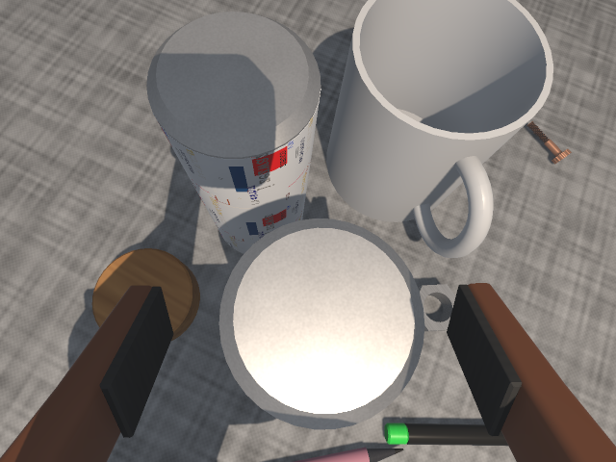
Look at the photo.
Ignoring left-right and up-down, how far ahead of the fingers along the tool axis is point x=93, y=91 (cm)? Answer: 20.8 centimeters.
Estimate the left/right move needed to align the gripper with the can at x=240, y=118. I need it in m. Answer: 0.020 meters to the left.
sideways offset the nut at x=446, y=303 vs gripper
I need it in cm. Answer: 8.2 centimeters to the right.
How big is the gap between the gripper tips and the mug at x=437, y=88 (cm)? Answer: 20.0 centimeters.
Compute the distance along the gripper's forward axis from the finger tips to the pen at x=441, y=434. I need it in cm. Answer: 5.2 centimeters.
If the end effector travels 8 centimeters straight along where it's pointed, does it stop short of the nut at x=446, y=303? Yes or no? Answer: Yes.
